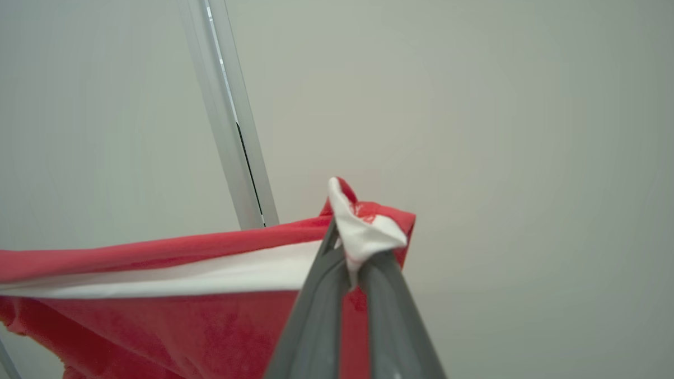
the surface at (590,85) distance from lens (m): 0.350
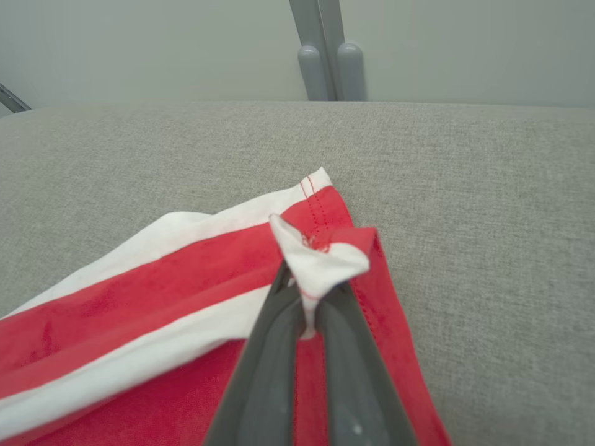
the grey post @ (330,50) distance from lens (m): 0.480
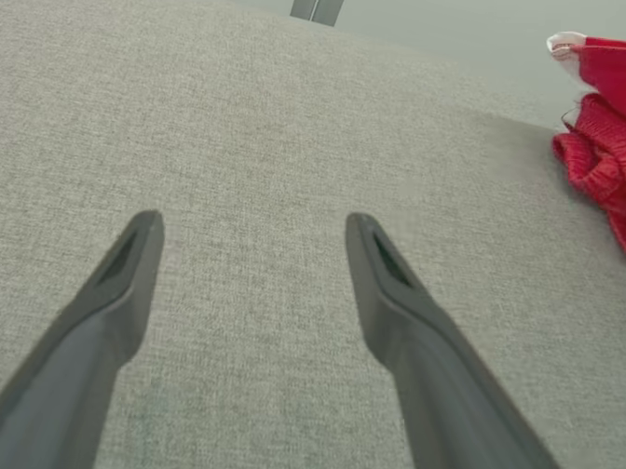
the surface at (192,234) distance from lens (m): 0.184
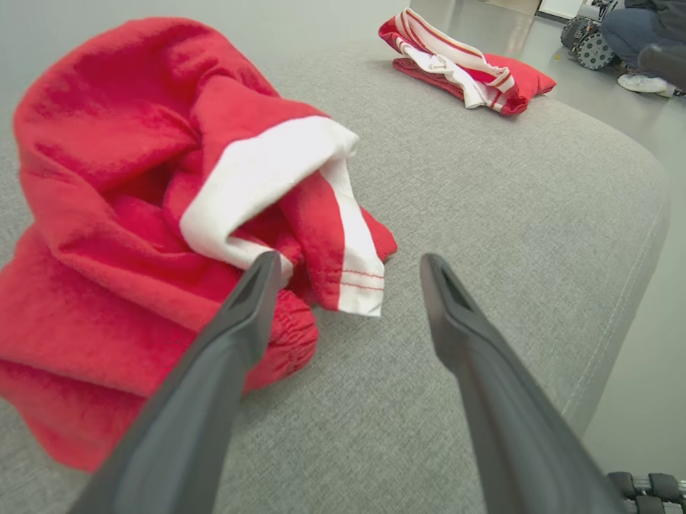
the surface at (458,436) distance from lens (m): 0.150
